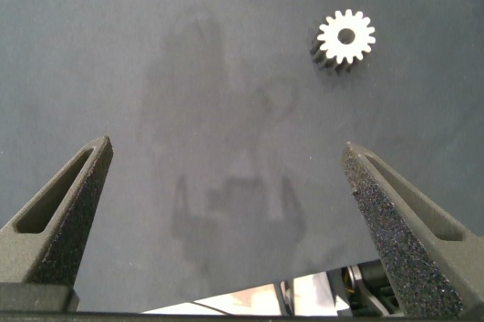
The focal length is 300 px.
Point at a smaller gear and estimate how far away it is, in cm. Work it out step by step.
Position in the image: (343, 41)
Opposite edges: (319, 28), (368, 52)
Span in the image = √((368 − 319)² + (52 − 28)²) = 55 px
Actual span ≈ 5.0 cm
Distance from the camera = focal length × actual span ÷ span in the image = 300 × 5.0 ÷ 55 = 27.3 cm
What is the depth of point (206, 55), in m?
0.316
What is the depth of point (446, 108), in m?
0.288
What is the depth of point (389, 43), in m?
0.296
